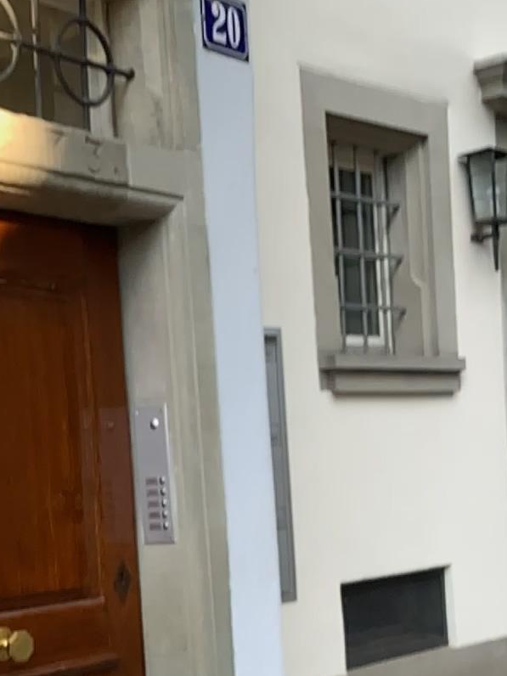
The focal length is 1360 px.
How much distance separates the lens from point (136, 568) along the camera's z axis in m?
3.49

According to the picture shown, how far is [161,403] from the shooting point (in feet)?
11.5

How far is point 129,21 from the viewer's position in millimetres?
3632

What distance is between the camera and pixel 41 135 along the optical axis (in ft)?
10.3

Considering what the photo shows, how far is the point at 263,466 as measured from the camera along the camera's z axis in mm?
3813

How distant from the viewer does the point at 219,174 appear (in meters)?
3.56

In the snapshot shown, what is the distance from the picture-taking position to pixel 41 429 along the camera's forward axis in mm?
3346
